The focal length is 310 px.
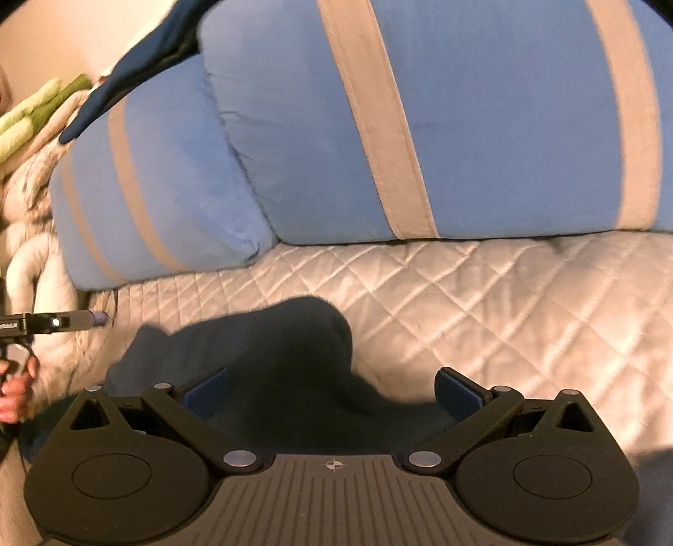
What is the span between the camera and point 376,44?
17.1 centimetres

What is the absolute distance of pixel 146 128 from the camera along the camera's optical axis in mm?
307

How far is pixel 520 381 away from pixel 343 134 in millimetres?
227

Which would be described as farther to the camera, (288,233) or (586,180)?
(288,233)

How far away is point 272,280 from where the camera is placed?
0.372 meters

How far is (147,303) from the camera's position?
0.505m

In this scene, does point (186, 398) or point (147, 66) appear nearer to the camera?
point (186, 398)

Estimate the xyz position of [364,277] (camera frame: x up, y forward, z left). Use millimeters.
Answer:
(14, 319, -28)

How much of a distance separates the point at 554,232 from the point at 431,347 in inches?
5.60

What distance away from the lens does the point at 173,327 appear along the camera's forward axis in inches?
16.54

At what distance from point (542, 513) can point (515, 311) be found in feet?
0.707

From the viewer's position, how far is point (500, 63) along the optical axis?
14.5 cm

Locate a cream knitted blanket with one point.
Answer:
(29, 236)

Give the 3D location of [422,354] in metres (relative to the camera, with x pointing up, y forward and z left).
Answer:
(-0.051, 0.244, -0.069)

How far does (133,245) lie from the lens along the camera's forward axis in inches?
16.06

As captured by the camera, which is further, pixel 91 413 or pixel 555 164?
pixel 555 164

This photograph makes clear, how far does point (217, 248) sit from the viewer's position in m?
0.368

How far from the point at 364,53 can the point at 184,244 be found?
12.43 inches
